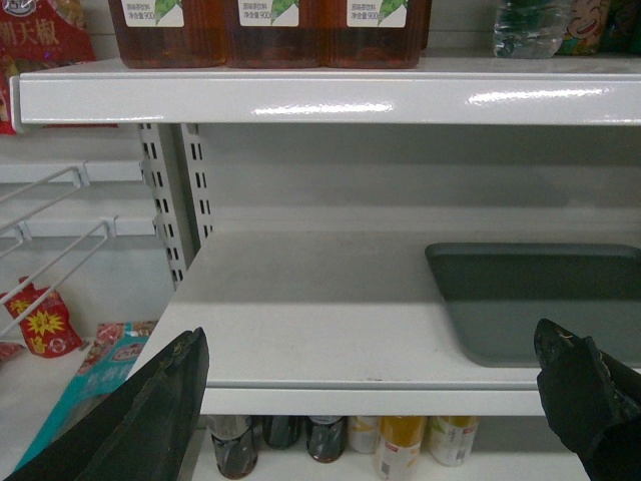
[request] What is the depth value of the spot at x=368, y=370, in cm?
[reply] around 43 centimetres
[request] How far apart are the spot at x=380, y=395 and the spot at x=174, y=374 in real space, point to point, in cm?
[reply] around 36 centimetres
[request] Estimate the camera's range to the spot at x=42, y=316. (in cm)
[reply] around 71 centimetres
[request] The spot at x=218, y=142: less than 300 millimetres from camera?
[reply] no
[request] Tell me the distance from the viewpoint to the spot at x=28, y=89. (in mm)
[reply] around 265 millimetres
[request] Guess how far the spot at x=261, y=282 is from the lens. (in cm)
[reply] around 57 centimetres
